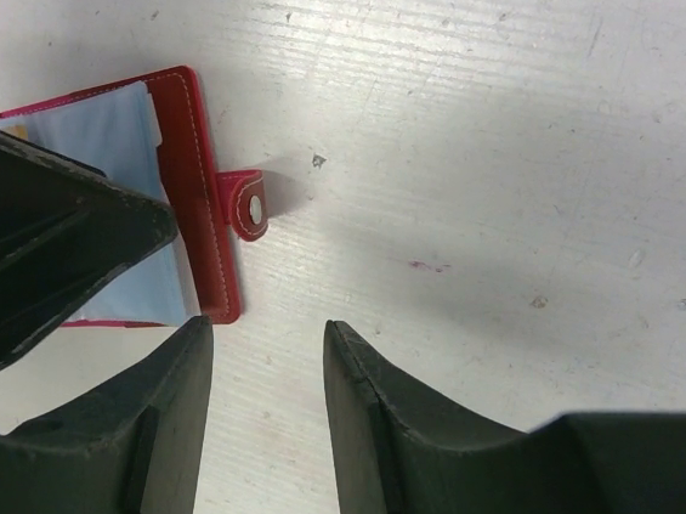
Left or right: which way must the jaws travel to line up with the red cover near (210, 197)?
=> The red cover near (210, 197) lies to the gripper's left.
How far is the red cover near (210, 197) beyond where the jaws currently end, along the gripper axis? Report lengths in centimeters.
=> For the fingertips to be even with the red cover near (210, 197), the arm must advance 7 cm.
